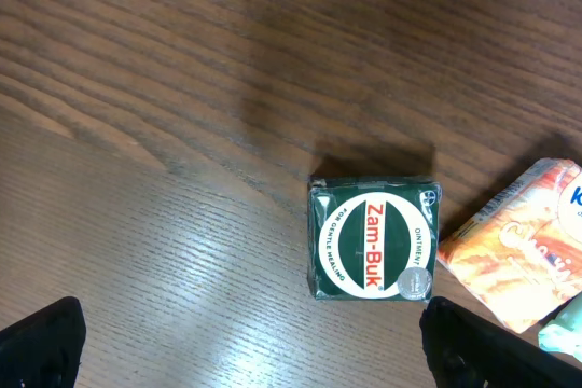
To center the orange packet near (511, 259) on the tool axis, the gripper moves 5 in right and 1 in down.
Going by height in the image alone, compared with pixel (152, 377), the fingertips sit higher.
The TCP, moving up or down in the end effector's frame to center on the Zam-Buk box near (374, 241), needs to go 1 in down.
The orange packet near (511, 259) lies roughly 6 in from the fingertips.
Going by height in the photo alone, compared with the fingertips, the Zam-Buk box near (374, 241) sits higher.
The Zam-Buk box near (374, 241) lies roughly 4 in from the fingertips.
